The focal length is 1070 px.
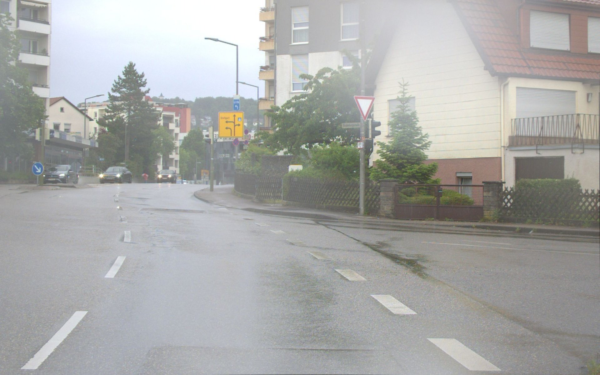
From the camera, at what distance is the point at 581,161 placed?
30.0 m

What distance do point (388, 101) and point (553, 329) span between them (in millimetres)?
28592

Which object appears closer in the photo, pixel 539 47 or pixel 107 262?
pixel 107 262

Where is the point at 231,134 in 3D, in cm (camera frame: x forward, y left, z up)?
(6246, 389, 284)

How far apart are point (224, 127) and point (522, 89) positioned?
3180 cm

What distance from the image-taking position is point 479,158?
33894 millimetres

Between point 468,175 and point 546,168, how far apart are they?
362 cm

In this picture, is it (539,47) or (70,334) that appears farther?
(539,47)

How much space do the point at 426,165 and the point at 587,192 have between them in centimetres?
489

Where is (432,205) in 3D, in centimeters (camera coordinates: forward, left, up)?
(3034, -381, -62)

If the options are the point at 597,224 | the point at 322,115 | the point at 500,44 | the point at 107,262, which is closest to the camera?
the point at 107,262

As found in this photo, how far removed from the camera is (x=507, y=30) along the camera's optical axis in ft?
110

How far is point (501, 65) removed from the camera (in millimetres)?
32278

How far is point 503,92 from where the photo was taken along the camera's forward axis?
32.9 meters

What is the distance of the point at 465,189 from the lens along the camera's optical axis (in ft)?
114

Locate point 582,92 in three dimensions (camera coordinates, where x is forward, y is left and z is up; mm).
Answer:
(33733, -8979, 2862)

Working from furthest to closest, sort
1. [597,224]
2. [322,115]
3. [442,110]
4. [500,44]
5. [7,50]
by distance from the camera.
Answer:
[7,50] → [322,115] → [442,110] → [500,44] → [597,224]

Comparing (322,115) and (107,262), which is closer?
(107,262)

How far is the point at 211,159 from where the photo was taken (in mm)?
62415

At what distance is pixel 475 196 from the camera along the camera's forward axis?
3187 cm

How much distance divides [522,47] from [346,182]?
285 inches

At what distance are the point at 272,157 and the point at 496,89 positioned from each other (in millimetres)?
21345

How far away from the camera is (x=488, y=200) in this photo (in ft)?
110
